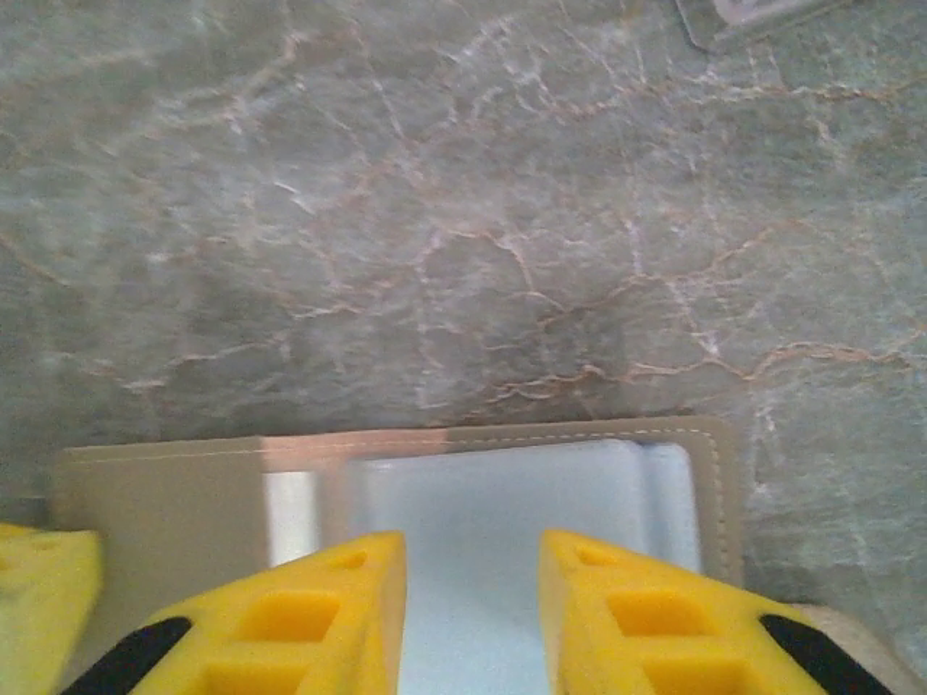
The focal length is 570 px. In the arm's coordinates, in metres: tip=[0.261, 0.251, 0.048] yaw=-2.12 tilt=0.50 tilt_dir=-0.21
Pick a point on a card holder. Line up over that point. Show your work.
Card holder: at (493, 507)
Where the gripper would land: (495, 507)
Gap right in the picture ≈ -0.001 m
Gap up in the picture ≈ 0.000 m
Picture right, in the arm's axes = (cos(yaw), sin(yaw)) = (cos(-2.12), sin(-2.12)) = (-0.522, -0.853)
Picture up, in the arm's axes = (-sin(yaw), cos(yaw)) = (0.853, -0.522)
Move = gap right · picture right + gap up · picture up = -0.001 · (-0.522, -0.853) + 0.000 · (0.853, -0.522) = (0.001, 0.001) m
Goal = tip + move = (0.261, 0.251) + (0.001, 0.001) = (0.262, 0.252) m
Distance to move = √(0.001² + 0.001²) = 0.001 m
Lined up before moving (within 0.02 m)? 0.001 < 0.02, so yes
